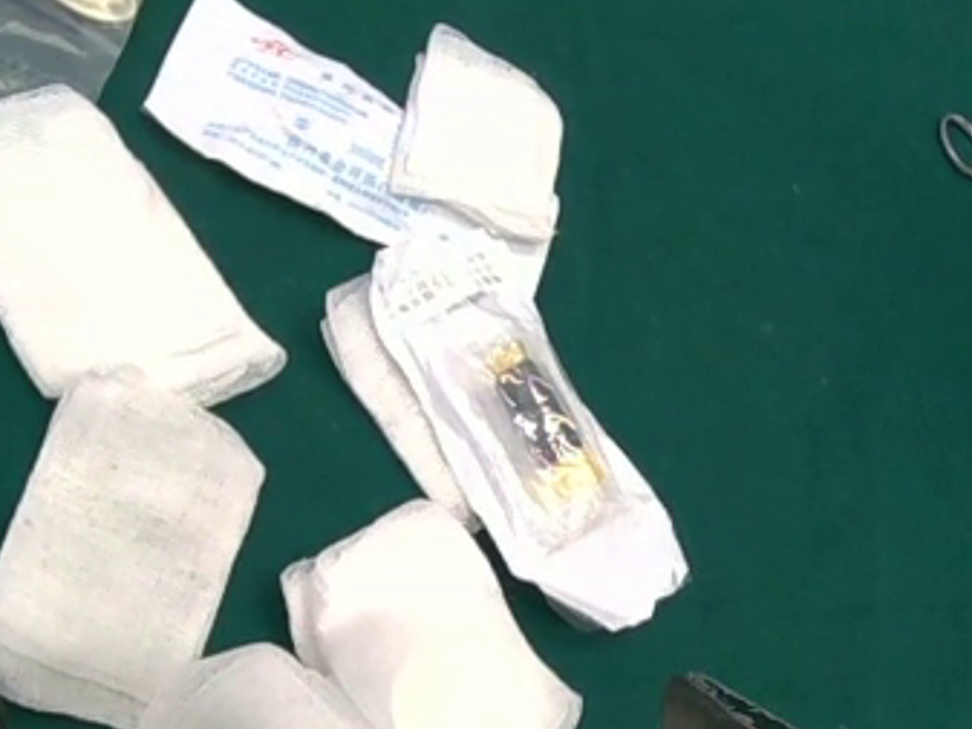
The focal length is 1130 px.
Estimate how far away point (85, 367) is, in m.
0.245
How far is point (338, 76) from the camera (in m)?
0.308
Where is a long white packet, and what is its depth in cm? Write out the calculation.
Position in the image: (569, 511)
Edge pixels: (403, 246), (637, 620)
Span in pixels = sqrt((637 - 403)**2 + (620 - 246)**2) = 441 px
True span ~ 11.2 cm
Distance = focal length * true span / span in pixels = 1130 * 11.2 / 441 = 28.7 cm
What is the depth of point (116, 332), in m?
0.250
